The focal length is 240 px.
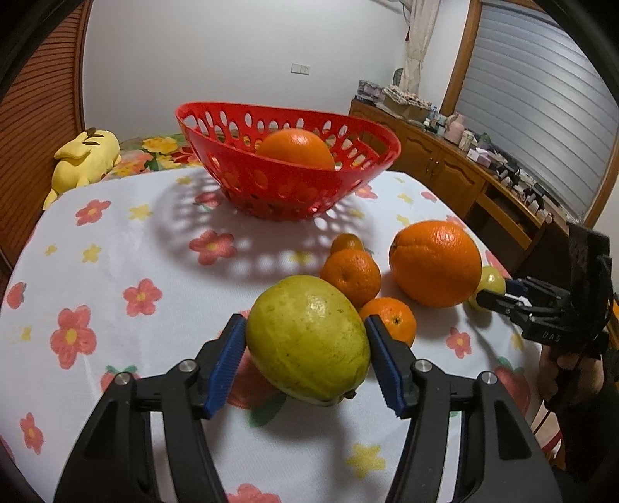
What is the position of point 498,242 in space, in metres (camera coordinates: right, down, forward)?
(1.309, -0.098, 1.247)

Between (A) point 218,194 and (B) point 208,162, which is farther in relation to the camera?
(A) point 218,194

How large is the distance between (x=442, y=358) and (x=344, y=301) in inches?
5.17

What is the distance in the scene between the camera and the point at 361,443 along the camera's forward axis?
0.111m

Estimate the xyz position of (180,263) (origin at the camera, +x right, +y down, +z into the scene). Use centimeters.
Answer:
(-10.8, 0.6, 18.0)

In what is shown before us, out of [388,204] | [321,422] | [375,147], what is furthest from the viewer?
[375,147]

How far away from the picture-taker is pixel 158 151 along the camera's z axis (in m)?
0.889

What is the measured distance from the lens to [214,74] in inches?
52.84

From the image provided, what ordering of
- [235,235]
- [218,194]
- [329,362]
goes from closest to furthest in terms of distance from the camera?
[329,362] < [235,235] < [218,194]

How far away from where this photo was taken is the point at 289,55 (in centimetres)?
143.1

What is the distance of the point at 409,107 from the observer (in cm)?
138.1

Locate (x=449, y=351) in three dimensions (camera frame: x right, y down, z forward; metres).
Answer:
(0.126, 0.084, 0.172)

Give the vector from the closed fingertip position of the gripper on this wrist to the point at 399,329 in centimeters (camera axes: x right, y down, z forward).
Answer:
(5.8, 1.1, 0.7)

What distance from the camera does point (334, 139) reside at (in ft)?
1.044

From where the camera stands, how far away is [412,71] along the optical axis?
4.732 ft

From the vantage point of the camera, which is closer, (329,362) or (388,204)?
(329,362)

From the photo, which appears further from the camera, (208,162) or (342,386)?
(208,162)

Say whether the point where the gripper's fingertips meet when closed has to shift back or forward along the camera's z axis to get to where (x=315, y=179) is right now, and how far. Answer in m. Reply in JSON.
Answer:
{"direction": "forward", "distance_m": 0.035}

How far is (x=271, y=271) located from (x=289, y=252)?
0.096ft

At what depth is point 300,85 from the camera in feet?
5.503

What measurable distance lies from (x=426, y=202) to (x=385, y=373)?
375 mm

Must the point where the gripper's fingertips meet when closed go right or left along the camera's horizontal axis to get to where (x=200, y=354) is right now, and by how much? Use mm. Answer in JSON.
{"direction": "left", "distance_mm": 42}

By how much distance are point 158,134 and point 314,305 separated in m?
2.143

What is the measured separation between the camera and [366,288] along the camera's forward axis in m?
0.161

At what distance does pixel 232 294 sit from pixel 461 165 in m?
1.484

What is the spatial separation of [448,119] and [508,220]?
36.67 inches

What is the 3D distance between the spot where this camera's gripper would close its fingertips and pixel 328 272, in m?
0.048
